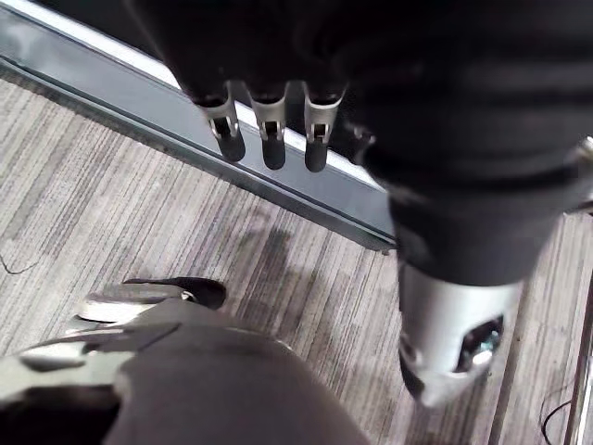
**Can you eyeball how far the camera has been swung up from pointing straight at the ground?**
14°.

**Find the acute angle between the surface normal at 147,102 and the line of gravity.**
5°.

